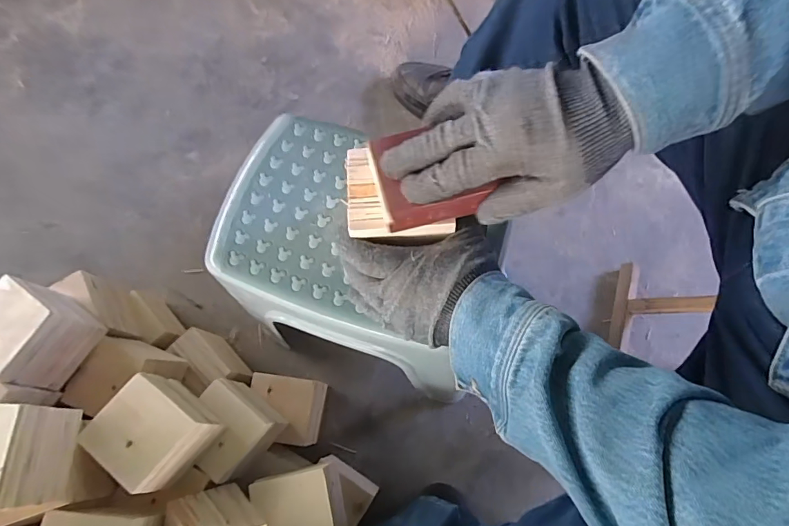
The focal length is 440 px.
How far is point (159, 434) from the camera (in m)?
0.47
